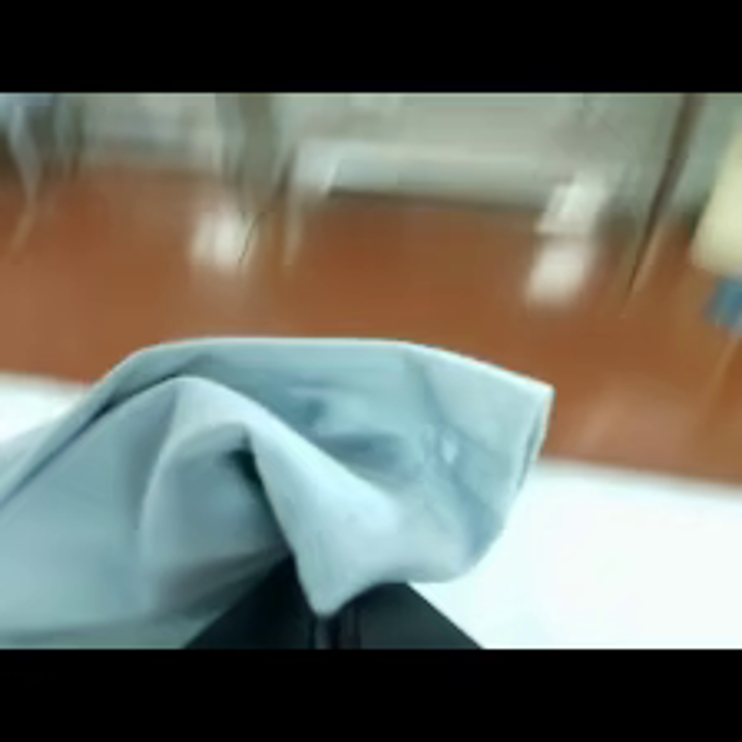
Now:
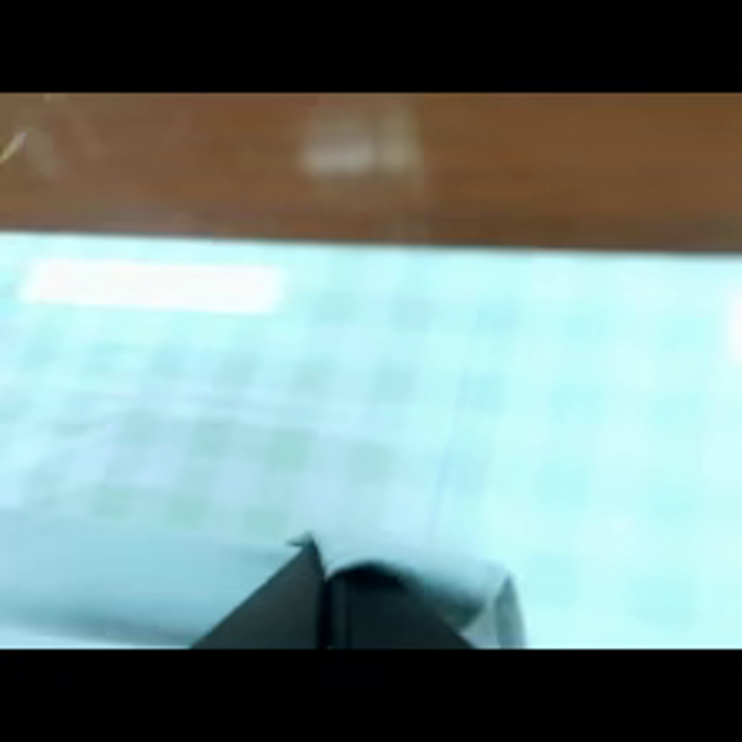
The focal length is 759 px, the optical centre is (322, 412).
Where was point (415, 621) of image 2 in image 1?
on the gripper
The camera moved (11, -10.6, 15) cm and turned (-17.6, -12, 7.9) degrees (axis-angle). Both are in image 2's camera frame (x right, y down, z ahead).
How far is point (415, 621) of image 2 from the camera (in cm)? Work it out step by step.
Same point in image 1: it moves with the camera, so can't triangulate
Depth ≈ 14.2 cm
